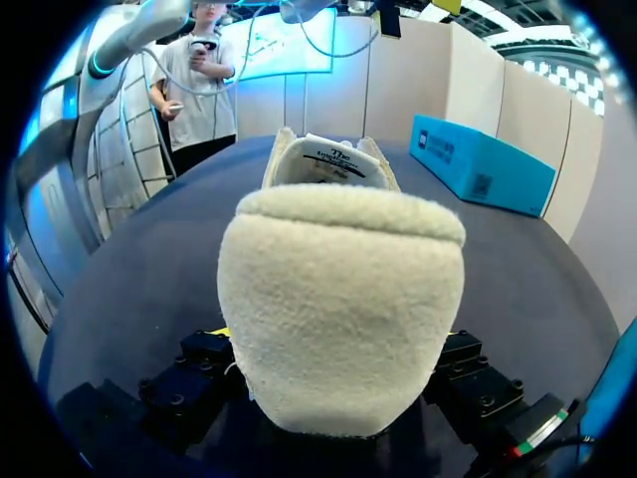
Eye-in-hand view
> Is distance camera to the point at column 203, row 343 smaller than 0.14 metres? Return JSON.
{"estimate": true}
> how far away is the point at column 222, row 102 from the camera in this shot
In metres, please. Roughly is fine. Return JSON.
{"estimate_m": 0.80}
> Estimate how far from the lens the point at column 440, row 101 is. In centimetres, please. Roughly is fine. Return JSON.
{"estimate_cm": 116}
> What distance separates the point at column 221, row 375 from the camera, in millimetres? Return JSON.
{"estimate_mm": 58}
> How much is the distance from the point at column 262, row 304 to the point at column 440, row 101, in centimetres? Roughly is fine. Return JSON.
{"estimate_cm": 179}
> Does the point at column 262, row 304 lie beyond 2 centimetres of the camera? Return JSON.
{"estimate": true}
